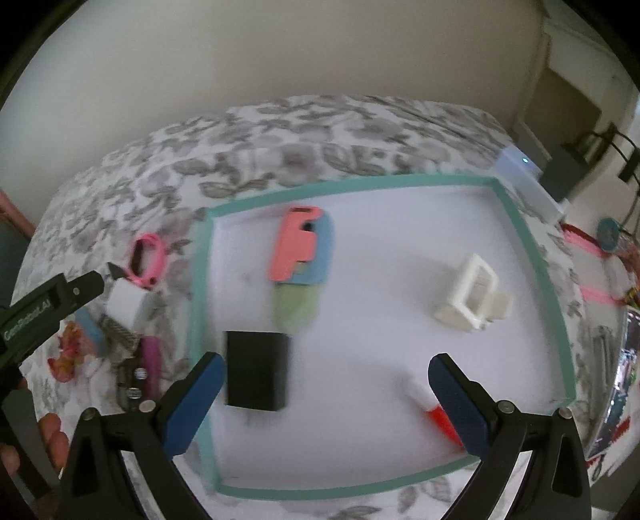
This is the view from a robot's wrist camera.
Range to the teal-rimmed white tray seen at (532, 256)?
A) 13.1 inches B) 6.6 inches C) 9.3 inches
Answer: B
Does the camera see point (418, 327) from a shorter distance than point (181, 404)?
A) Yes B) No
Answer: B
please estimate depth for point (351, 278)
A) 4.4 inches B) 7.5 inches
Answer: B
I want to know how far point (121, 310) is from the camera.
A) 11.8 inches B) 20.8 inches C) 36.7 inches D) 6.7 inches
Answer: D
